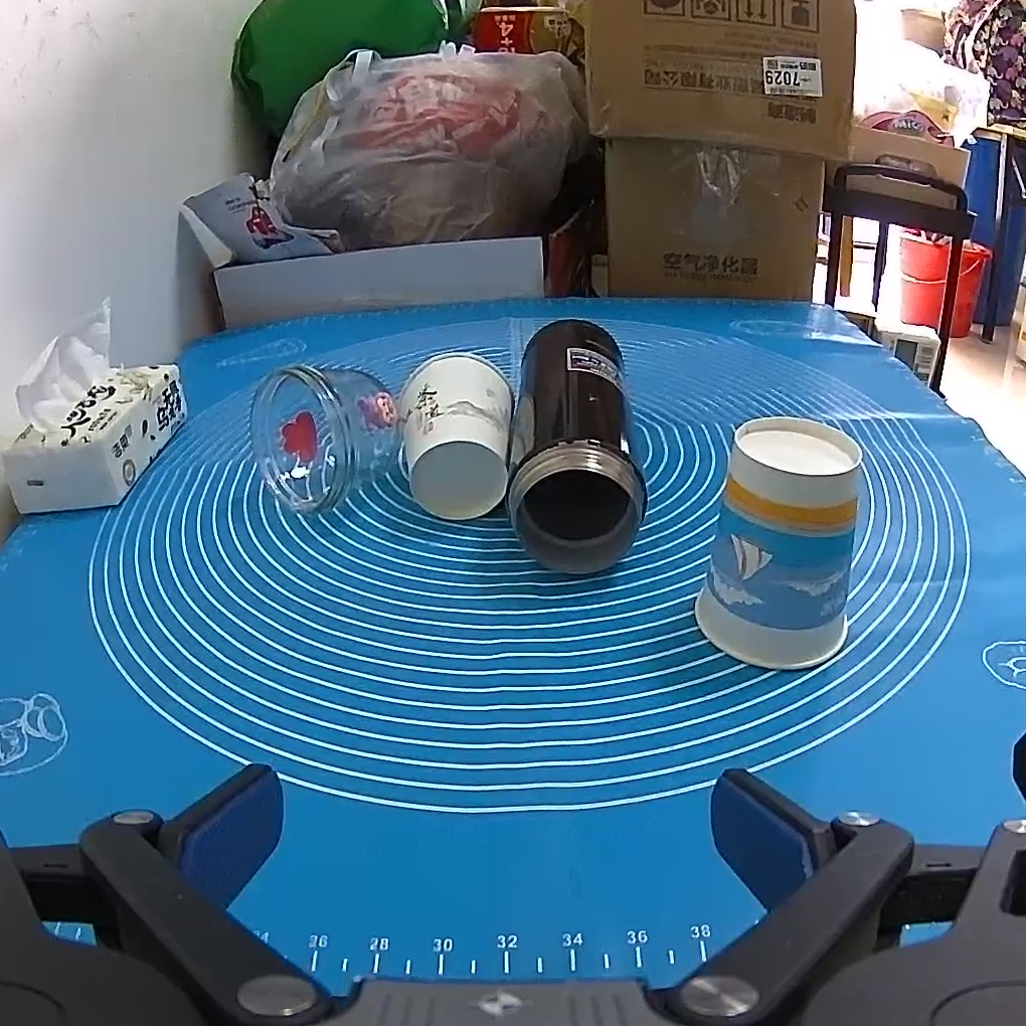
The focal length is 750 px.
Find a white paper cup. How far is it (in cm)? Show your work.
Position in the image: (457, 436)
Endpoints: (401, 436), (509, 436)
Apparent size = 509 − 401 = 108 px
Real size ≈ 5.7 cm
Depth = focal length × real size / apparent size = 750 × 5.7 / 108 = 39.6 cm
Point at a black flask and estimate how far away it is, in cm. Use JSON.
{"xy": [574, 446], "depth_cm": 32.1}
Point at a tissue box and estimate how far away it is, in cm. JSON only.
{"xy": [95, 436], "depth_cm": 41.1}
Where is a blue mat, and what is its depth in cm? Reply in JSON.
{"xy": [401, 747], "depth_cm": 27.3}
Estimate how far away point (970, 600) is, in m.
0.32
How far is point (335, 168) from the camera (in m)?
0.71
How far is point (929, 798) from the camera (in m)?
0.23
